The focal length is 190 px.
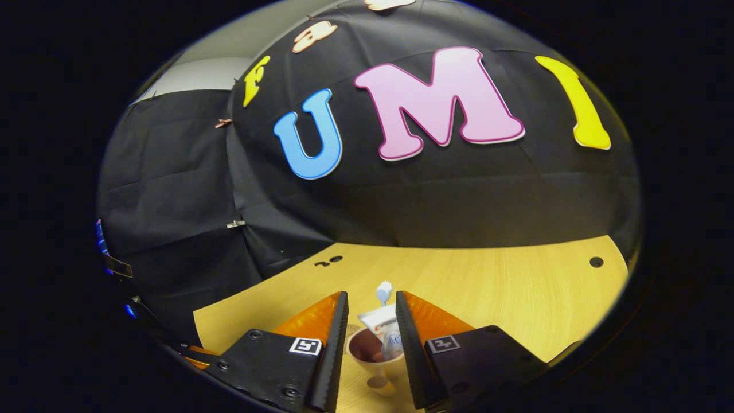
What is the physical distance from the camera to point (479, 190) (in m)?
0.370

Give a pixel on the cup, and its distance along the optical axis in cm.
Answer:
[367, 351], 17.4 cm

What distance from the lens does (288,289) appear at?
18.48 inches

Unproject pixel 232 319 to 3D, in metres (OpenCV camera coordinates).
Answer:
(-0.366, 0.332, 0.315)

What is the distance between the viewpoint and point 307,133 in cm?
53.3

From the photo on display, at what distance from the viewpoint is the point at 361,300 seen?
37.2cm

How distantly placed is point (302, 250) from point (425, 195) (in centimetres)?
64.3

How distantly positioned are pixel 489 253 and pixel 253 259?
3.466 ft

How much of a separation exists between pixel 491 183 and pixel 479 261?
8.54 inches

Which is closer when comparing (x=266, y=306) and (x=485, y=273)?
(x=485, y=273)

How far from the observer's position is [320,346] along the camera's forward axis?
0.197ft

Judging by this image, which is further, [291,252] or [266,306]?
[291,252]

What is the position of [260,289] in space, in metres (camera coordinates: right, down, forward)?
(-0.351, 0.293, 0.485)

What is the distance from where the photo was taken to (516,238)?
36.3 cm

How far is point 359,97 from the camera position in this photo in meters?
0.399

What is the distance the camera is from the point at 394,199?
0.500 m

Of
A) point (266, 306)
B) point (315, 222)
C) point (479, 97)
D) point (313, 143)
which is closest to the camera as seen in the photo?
point (479, 97)

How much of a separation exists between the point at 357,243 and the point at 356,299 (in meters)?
0.323
